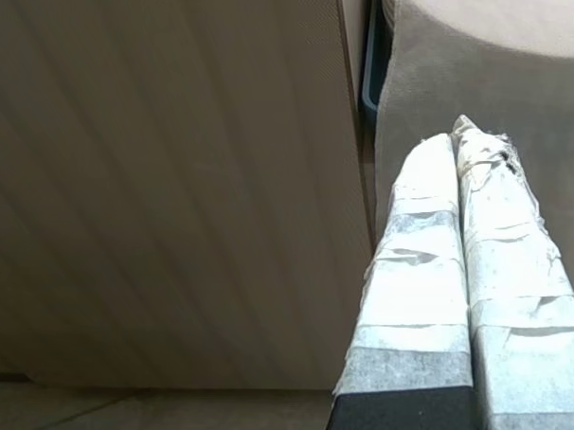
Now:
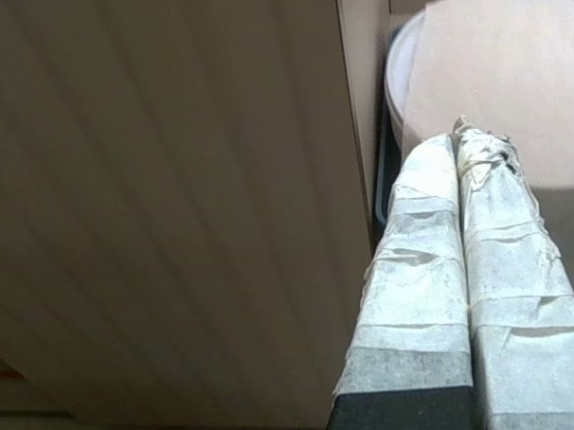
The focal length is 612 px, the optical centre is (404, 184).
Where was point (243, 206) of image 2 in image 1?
[194, 73]
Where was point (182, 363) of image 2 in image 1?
[142, 306]
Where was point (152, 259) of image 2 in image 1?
[90, 159]
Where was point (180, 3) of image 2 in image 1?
out of view
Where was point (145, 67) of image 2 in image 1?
out of view
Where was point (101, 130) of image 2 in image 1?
out of view
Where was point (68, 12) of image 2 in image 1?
out of view
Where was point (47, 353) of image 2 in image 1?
out of view
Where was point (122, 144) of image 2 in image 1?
out of view
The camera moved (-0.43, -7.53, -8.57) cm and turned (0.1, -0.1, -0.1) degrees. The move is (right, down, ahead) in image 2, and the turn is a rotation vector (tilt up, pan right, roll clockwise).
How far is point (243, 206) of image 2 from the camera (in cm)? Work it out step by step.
Match in image 1: (194, 73)
Lens distortion: small
Corrected for the turn = (194, 73) rotated by (-0.1, 0.1, 0.1) degrees = (195, 74)
Parallax in y = 74 − 206 = -132 px
Pixels from centre = 74 − 184 = -110 px
Depth = (focal length × move down − pixels from centre × move ahead) ÷ parallax = (612 × (-7.53) − (-110) × (-8.57)) ÷ (-132) = (-4608.36 − 942.7) ÷ (-132) = -5551.06 ÷ (-132) = 42.1 cm
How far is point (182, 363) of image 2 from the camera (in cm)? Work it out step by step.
Match in image 1: (142, 306)
Lens distortion: small
Corrected for the turn = (142, 306) rotated by (-0.1, 0.1, 0.1) degrees = (143, 307)
Parallax in y = 307 − 363 = -56 px
Pixels from centre = 307 − 184 = 123 px
Depth = (focal length × move down − pixels from centre × move ahead) ÷ parallax = (612 × (-7.53) − 123 × (-8.57)) ÷ (-56) = (-4608.36 − (-1054.11)) ÷ (-56) = -3554.25 ÷ (-56) = 63.5 cm
